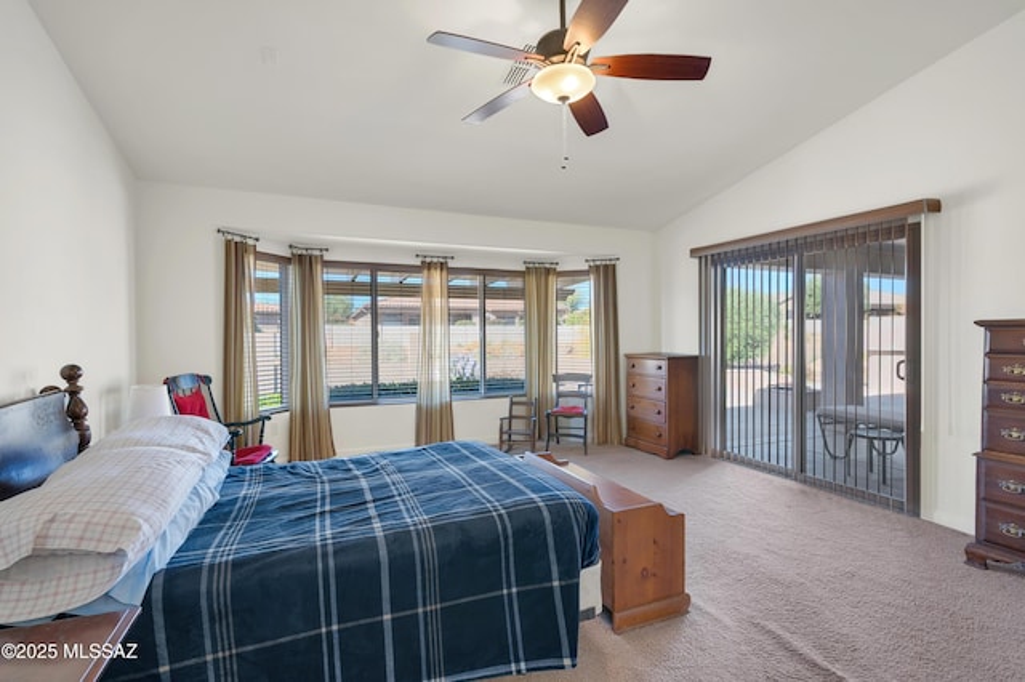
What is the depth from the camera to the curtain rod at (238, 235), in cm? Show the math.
Opposite edges: (216, 231), (259, 240)
Physical span across the line of sight ≈ 37.7 cm
Apparent span = sqrt((259 - 216)^2 + (240 - 231)^2) = 44 px
Focal length ≈ 470 px
Distance = focal length * physical span / apparent span = 470 * 37.7 / 44 = 402.7 cm
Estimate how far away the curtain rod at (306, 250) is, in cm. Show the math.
Opposite edges: (289, 249), (328, 250)
Physical span across the line of sight ≈ 38.6 cm
Apparent span = sqrt((328 - 289)^2 + (250 - 249)^2) = 39 px
Distance = focal length * physical span / apparent span = 470 * 38.6 / 39 = 465.2 cm
